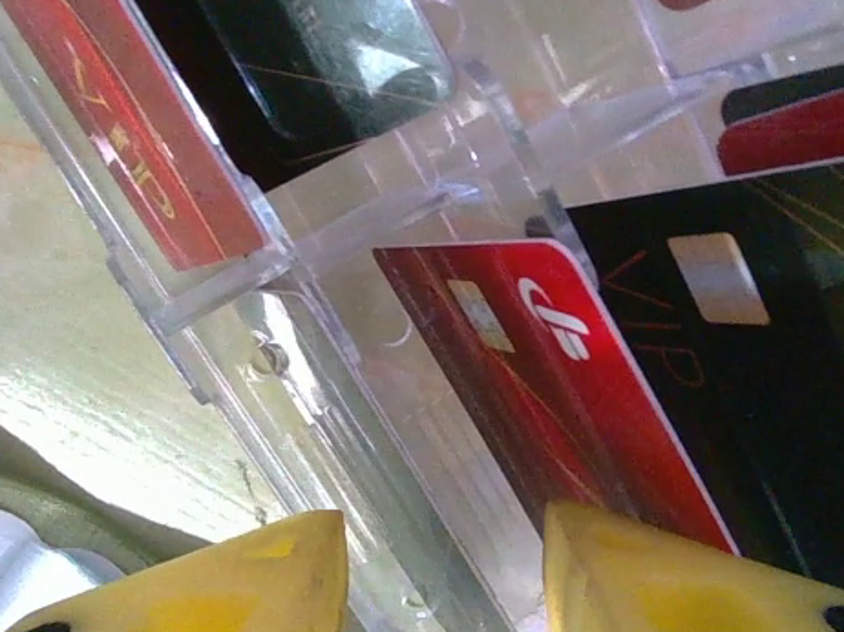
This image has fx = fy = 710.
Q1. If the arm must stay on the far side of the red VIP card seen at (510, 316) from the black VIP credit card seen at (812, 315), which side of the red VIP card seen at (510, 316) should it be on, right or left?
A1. Left

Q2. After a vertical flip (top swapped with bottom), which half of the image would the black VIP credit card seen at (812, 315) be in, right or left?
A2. Right

